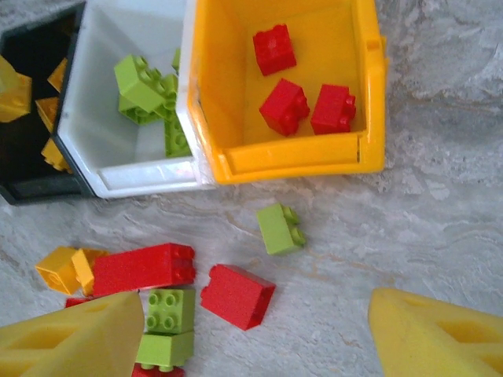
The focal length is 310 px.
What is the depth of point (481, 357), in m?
0.056
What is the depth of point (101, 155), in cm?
27.2
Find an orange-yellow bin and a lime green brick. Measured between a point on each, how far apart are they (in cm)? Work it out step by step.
Orange-yellow bin: at (339, 45), depth: about 26.3 cm
Lime green brick: at (278, 220), depth: about 21.1 cm
Offset across the image: about 15.6 cm
Depth offset = 26.3 - 21.1 = 5.2 cm
Straight-line distance = sqrt(offset across the image^2 + depth offset^2) = sqrt(15.6^2 + 5.2^2) = 16.4 cm
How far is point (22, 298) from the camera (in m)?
0.320
